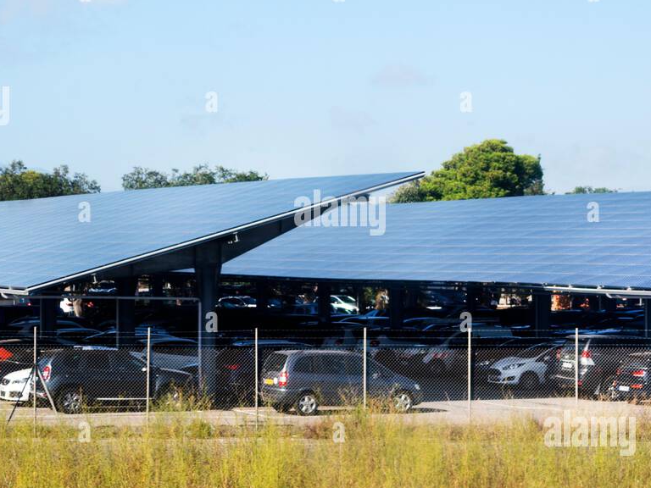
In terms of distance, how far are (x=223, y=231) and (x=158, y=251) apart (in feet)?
5.78

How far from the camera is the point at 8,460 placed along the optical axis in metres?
13.9

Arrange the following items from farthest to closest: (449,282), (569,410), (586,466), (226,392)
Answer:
(449,282), (226,392), (569,410), (586,466)

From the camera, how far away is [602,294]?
2895 cm

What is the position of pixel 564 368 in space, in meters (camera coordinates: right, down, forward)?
(6.34, 3.31, 29.55)

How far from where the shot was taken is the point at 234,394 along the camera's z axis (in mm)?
26957

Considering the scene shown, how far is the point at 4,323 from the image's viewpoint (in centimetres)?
4606

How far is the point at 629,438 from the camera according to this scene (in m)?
18.9

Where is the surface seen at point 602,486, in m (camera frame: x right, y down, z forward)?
(3.45, 3.02, 13.88)

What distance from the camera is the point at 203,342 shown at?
91.5ft

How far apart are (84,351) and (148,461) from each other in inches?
449

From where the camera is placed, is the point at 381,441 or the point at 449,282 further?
the point at 449,282

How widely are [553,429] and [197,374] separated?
10.8m

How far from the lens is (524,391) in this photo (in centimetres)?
3040

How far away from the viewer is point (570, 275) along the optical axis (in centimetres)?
3121

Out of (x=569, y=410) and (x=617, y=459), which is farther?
(x=569, y=410)

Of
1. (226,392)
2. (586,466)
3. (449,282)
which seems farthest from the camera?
(449,282)

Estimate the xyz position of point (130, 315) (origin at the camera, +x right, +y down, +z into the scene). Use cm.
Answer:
(-565, 207, 3244)

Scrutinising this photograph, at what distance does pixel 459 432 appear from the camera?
52.9 feet

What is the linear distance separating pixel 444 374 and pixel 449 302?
38.4 meters

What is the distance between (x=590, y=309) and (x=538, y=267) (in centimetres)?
3697

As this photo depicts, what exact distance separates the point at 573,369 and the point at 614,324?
15717 mm

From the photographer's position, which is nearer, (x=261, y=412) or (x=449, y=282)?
(x=261, y=412)
